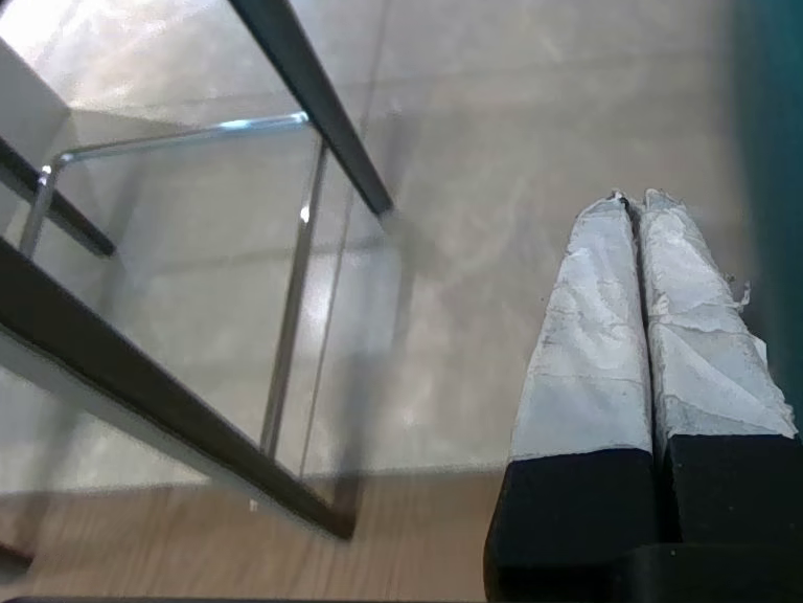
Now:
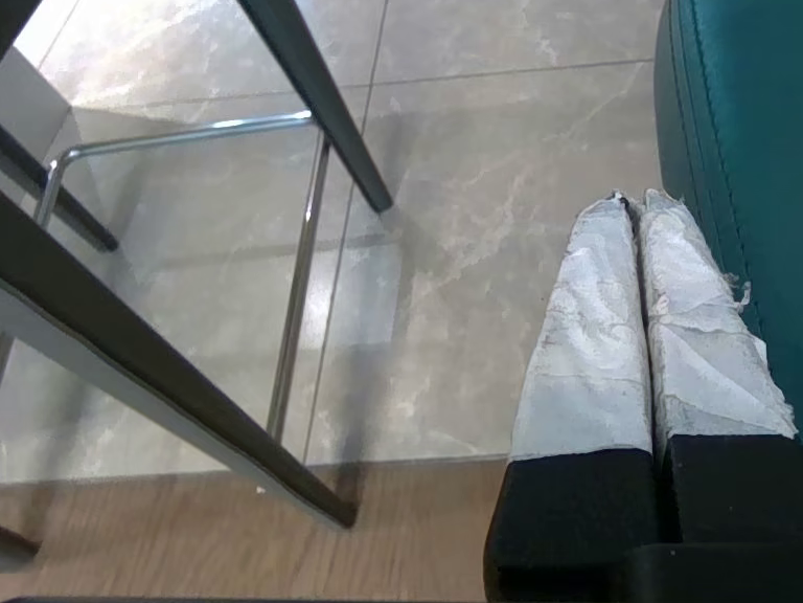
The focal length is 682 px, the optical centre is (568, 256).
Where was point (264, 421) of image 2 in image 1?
[257, 431]
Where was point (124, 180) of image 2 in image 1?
[122, 183]
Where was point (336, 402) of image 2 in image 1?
[333, 411]
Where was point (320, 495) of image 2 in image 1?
[315, 507]
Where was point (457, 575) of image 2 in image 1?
[459, 588]
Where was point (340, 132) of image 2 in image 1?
[337, 134]
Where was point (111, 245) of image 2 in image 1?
[107, 250]
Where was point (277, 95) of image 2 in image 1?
[276, 96]
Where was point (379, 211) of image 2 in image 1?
[378, 215]
